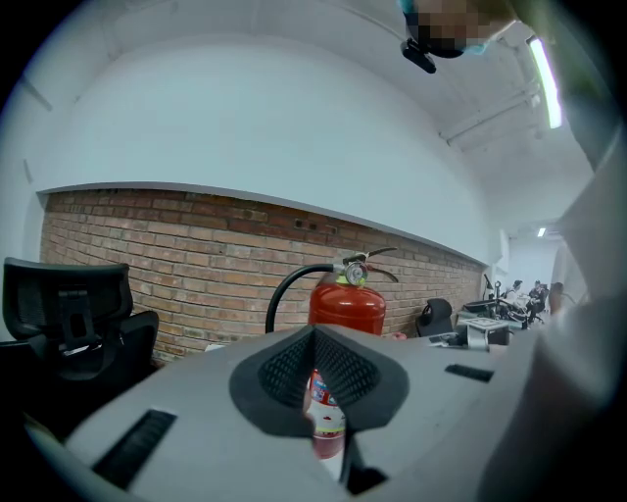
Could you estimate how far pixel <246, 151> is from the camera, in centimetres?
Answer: Maybe 50.2 centimetres.
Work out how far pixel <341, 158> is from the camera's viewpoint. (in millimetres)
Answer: That's 645 millimetres.
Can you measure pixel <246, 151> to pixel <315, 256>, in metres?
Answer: Somewhere around 0.570 metres.
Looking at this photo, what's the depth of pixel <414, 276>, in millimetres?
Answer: It's about 991 millimetres away.
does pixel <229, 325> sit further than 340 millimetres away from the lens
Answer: Yep
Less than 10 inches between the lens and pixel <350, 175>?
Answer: Nope
